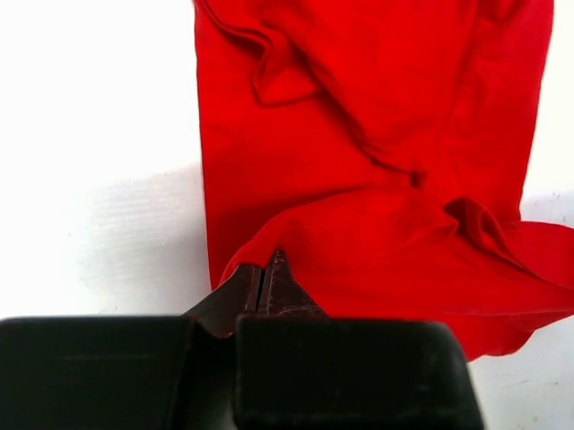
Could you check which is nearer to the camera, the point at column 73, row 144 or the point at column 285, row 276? point at column 285, row 276
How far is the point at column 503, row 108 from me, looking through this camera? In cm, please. 24
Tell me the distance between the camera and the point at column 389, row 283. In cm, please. 24
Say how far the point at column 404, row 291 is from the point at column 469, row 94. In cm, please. 14
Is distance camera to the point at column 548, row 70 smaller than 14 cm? Nope
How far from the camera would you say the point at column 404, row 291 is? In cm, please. 24
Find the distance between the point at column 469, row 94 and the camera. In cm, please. 24
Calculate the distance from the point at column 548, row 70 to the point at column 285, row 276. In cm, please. 28
